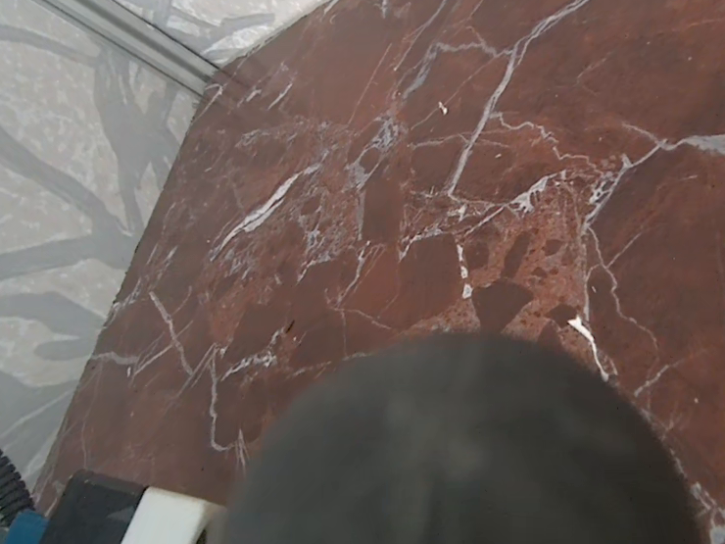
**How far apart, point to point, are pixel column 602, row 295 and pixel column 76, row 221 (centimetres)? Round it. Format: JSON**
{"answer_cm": 60}

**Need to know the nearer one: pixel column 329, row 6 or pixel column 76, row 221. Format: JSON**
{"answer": "pixel column 329, row 6"}

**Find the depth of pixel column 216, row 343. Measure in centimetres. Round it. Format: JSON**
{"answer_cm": 45}

